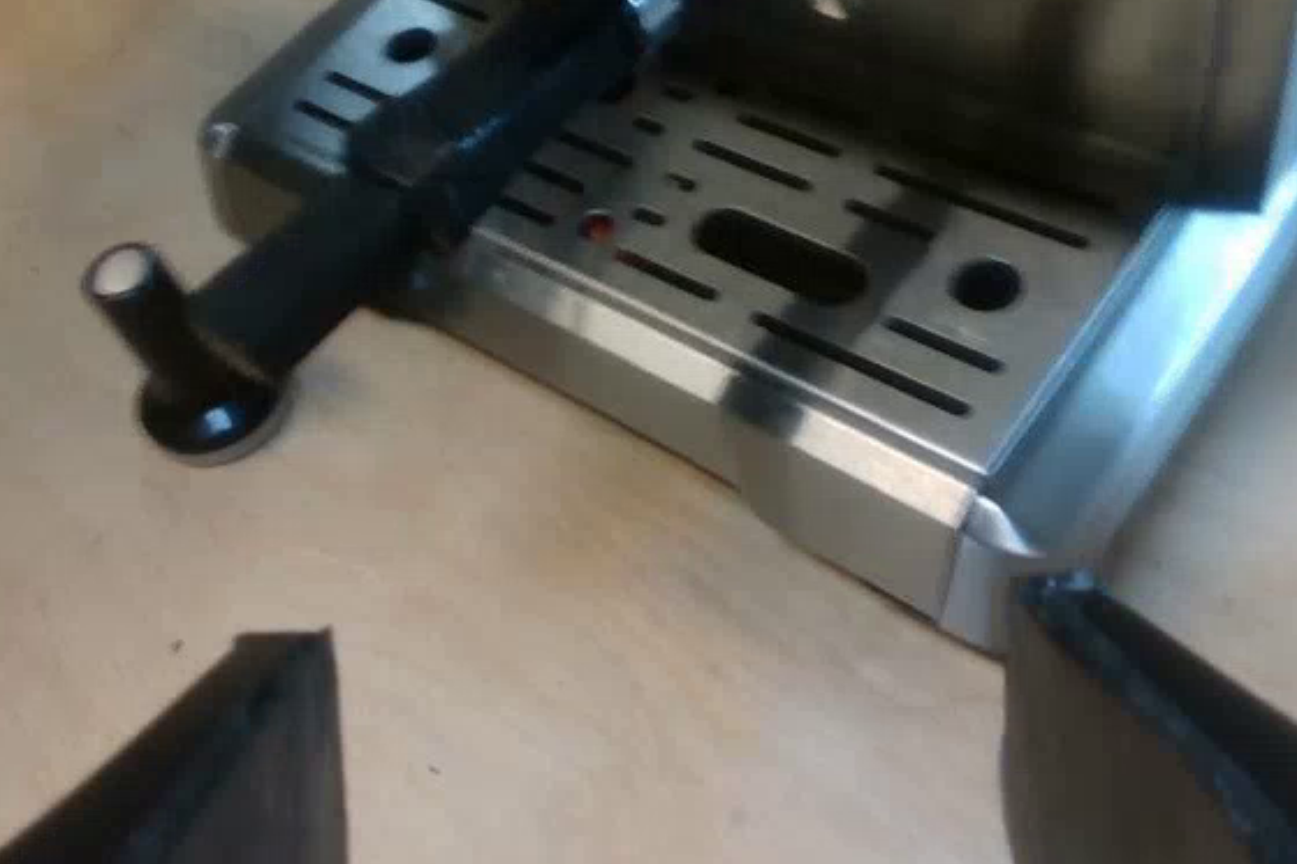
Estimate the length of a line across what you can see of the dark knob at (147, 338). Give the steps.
True span ≈ 7.5 cm
Edge pixels: (86, 275), (254, 449)
Span in pixels = sqrt((254 - 86)^2 + (449 - 275)^2) = 242 px
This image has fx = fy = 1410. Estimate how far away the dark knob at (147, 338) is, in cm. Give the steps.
Distance from the camera = focal length * true span / span in pixels = 1410 * 7.5 / 242 = 43.7 cm
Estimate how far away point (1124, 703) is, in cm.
9.4
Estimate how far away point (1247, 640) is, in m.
0.37
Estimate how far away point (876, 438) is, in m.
0.36
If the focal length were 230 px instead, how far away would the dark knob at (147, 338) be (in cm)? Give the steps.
Distance from the camera = focal length * true span / span in pixels = 230 * 7.5 / 242 = 7.1 cm
